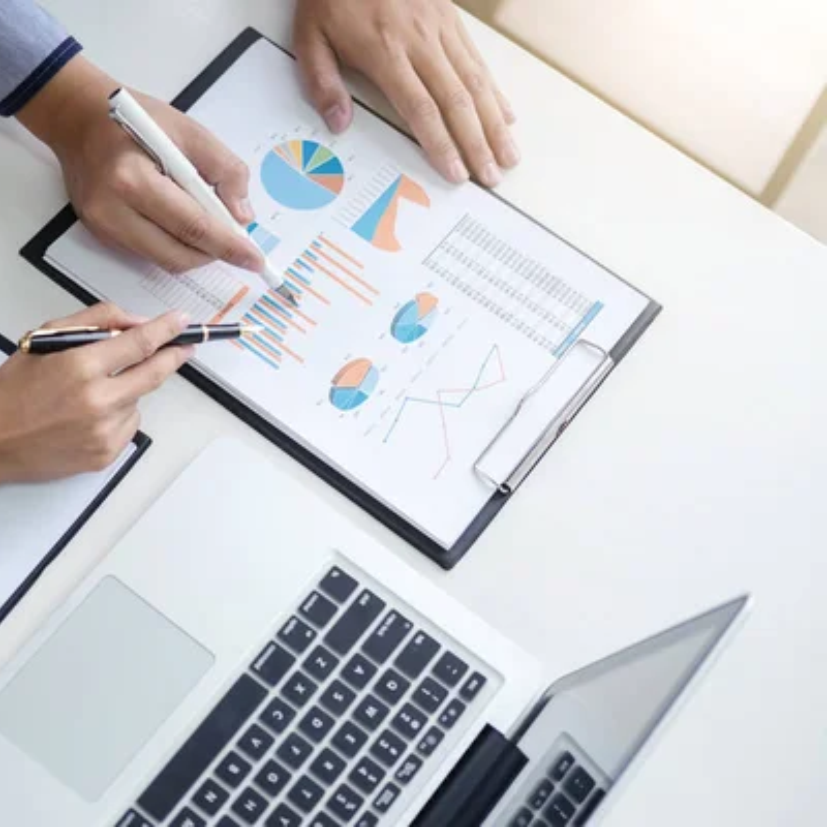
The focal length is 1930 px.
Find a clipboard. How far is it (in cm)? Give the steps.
Pixel: (313, 457)
Opposite edges: (65, 209), (536, 457)
Span in pixels = √((536 − 65)² + (457 − 209)²) = 532 px
Physical span ≈ 31.7 cm
Depth = focal length × physical span / span in pixels = 1930 × 31.7 / 532 = 115.0 cm
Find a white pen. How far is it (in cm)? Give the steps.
Pixel: (185, 174)
Opposite edges: (112, 94), (296, 302)
Span in pixels = √((296 − 112)² + (302 − 94)²) = 278 px
Physical span ≈ 16.5 cm
Depth = focal length × physical span / span in pixels = 1930 × 16.5 / 278 = 114.6 cm
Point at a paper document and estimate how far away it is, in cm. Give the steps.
Pixel: (373, 300)
Opposite edges: (191, 114), (555, 408)
Span in pixels = √((555 − 191)² + (408 − 114)²) = 468 px
Physical span ≈ 28.7 cm
Depth = focal length × physical span / span in pixels = 1930 × 28.7 / 468 = 118.4 cm
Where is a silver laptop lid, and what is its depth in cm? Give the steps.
Pixel: (635, 687)
Opposite edges: (519, 745), (749, 598)
Span in pixels = √((749 − 519)² + (745 − 598)²) = 273 px
Physical span ≈ 13.6 cm
Depth = focal length × physical span / span in pixels = 1930 × 13.6 / 273 = 96.1 cm
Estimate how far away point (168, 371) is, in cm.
112.9
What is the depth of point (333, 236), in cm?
119.3
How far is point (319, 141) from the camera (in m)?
1.226
